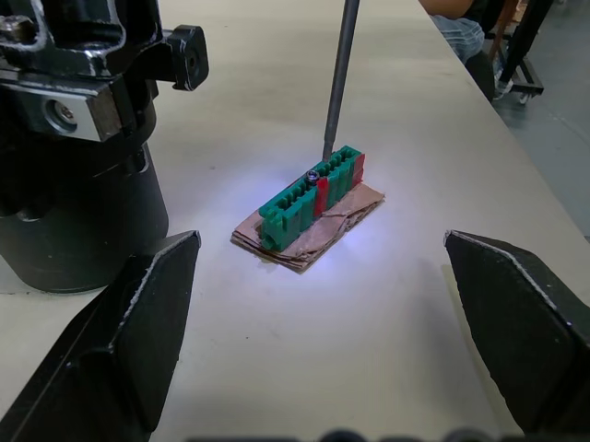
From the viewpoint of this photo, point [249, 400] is 9cm away.
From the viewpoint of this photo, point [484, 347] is 8cm away.
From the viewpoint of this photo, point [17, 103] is 7cm away.
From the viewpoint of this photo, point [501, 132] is 18cm away.
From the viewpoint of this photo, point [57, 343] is 6cm away.
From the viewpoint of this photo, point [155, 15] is 7cm away.
